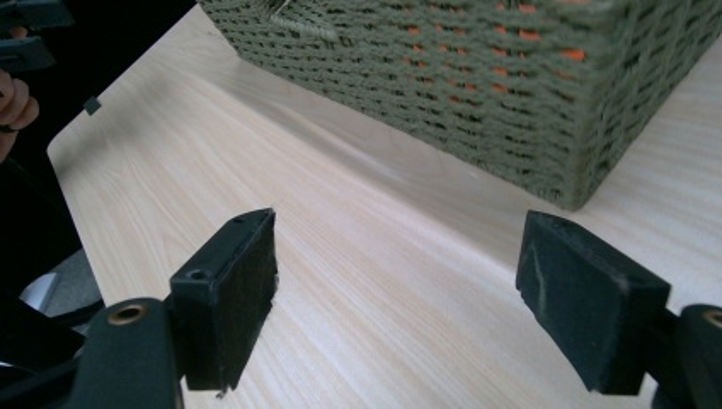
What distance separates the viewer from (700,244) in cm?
15.9

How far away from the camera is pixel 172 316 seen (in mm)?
67

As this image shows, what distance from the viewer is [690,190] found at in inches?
6.76

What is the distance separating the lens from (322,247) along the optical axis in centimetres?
24.2

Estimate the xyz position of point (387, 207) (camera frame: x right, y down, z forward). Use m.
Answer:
(0.017, 0.002, 0.236)

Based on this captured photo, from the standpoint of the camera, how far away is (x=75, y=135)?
508mm

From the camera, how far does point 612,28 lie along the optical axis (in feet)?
0.351

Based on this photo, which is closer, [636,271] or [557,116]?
[636,271]

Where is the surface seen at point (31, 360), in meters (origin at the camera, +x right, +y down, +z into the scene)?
(-0.451, 0.214, 0.505)

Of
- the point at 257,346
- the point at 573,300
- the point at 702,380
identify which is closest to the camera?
the point at 702,380

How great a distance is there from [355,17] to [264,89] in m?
0.196

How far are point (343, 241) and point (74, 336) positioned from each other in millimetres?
549

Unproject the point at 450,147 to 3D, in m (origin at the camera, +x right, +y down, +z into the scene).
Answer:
(0.055, -0.035, 0.227)

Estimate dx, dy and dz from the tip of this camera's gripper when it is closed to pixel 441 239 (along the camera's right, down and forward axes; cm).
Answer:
(3.7, 1.3, 9.8)

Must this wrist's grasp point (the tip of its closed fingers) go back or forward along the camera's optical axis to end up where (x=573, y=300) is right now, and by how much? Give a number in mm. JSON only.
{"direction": "back", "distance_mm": 33}

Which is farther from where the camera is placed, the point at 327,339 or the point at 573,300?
the point at 327,339

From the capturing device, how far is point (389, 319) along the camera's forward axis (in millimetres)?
201

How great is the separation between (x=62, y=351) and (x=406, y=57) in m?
0.634

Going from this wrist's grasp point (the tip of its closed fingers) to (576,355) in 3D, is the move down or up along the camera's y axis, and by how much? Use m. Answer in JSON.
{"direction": "down", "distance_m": 0.026}

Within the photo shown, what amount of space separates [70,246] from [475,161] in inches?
60.97

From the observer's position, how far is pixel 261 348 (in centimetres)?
22.4

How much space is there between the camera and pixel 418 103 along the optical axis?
213mm

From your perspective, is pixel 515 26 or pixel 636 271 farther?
pixel 515 26

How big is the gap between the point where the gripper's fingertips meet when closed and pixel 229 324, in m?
0.056

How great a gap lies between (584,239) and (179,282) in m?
0.084

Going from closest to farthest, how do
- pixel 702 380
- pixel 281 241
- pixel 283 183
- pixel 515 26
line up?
pixel 702 380
pixel 515 26
pixel 281 241
pixel 283 183

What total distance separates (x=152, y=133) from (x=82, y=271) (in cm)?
150.1
